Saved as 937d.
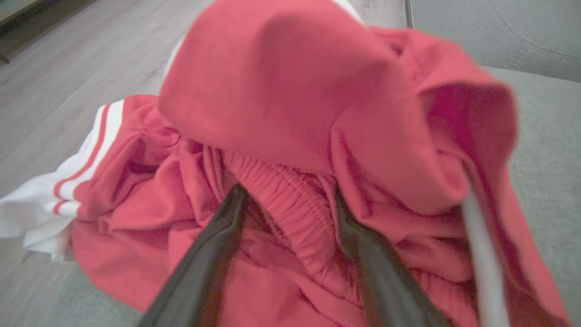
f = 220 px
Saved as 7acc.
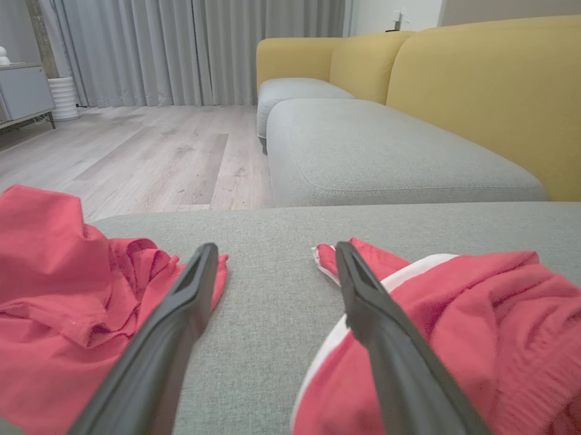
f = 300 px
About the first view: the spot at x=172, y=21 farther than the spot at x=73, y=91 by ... 267 mm
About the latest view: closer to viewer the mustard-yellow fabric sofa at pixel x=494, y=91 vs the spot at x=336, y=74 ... the mustard-yellow fabric sofa at pixel x=494, y=91
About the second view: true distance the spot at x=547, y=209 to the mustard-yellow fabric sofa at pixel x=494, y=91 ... 579 mm
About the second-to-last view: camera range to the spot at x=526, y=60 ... 304 mm
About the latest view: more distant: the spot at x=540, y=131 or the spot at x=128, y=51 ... the spot at x=128, y=51
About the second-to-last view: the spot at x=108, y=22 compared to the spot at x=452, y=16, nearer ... the spot at x=452, y=16
